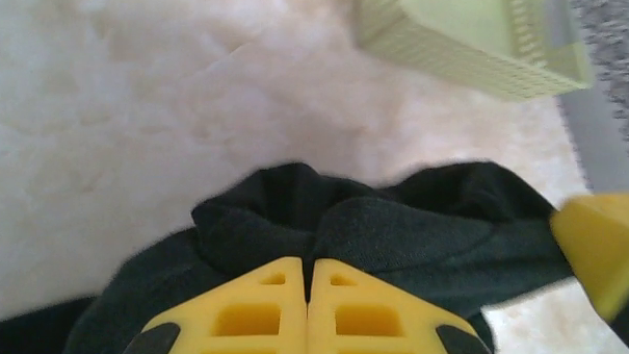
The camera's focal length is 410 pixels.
the black fabric @ (394, 227) ahead of fingertips along the gripper's pointing direction - 1.0 in
the black fabric @ (394, 227) side-to-side offset relative to the gripper - right: 1.0 in
